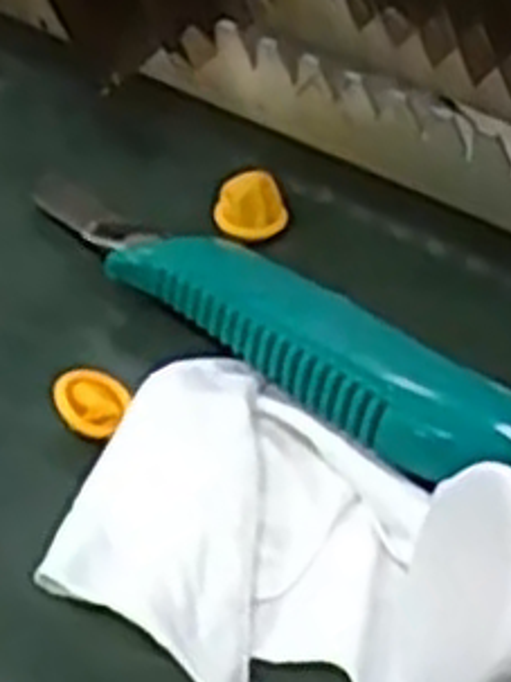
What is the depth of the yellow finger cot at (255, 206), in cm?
41.6
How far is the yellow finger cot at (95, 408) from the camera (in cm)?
35.9
